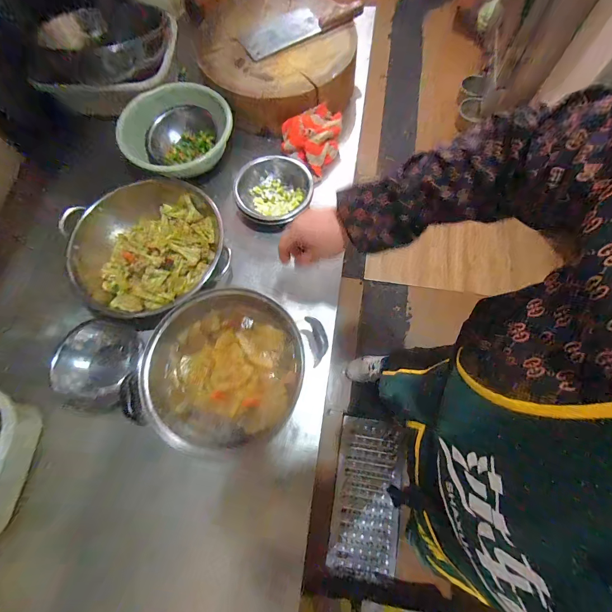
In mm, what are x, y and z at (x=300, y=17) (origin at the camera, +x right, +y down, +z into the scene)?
(-12, -711, 779)

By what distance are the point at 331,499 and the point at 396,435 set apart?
355mm

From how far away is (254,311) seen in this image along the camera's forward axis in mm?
625

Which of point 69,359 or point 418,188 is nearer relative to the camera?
point 418,188

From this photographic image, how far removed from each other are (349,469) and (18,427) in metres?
1.064

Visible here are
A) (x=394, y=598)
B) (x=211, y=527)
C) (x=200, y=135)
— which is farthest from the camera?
(x=394, y=598)

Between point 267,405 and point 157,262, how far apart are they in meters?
0.344

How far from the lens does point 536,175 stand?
0.884 feet

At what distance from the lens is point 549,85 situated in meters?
1.519

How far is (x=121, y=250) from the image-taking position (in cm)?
65.1

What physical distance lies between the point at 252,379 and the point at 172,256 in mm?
285

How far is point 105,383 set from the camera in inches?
24.29

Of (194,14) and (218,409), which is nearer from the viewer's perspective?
(218,409)

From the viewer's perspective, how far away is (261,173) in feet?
2.451

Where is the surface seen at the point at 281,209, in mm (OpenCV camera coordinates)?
(-52, -210, 694)

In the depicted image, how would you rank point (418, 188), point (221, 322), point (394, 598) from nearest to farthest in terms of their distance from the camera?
point (418, 188) → point (221, 322) → point (394, 598)

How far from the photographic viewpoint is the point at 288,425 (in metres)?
0.577

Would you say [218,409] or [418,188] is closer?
[418,188]

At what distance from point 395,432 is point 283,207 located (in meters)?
1.036

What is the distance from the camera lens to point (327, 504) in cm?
125.0

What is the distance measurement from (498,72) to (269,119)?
5.405ft

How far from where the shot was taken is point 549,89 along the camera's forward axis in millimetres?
1554

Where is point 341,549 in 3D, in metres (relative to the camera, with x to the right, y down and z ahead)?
(0.131, 0.891, 1.190)
